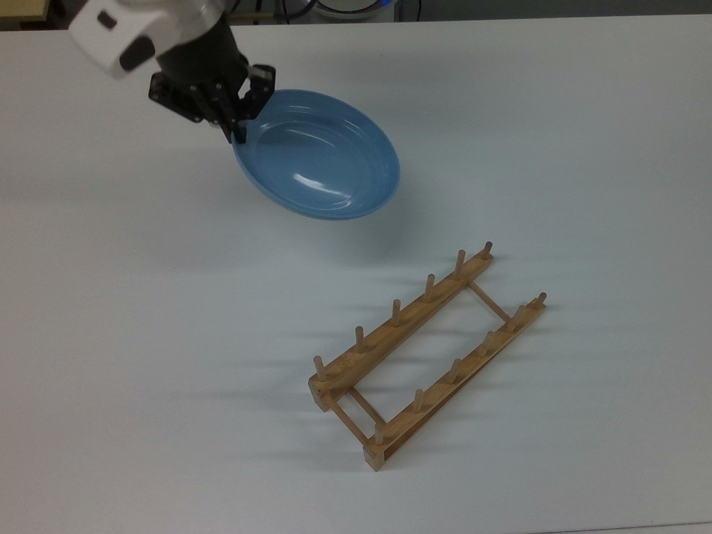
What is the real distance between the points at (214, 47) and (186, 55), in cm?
2.6
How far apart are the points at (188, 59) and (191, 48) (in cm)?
1.4
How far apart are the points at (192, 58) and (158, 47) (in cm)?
4.0
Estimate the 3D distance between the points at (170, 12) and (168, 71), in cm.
8.3
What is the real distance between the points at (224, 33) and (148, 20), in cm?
8.2
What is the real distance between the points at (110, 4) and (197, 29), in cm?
6.8
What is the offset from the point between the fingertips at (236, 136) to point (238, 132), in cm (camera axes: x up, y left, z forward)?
0.0, -0.7, -2.3
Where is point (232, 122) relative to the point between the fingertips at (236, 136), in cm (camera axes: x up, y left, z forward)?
0.7, -0.6, -4.2
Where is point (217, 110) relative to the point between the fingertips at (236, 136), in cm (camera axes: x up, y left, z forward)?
1.9, 1.0, -4.3
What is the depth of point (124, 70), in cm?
54.2
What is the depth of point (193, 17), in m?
0.55
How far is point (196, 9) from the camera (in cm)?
54.2
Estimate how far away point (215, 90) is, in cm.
64.8
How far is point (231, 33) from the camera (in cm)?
61.4
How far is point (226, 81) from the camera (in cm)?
64.9
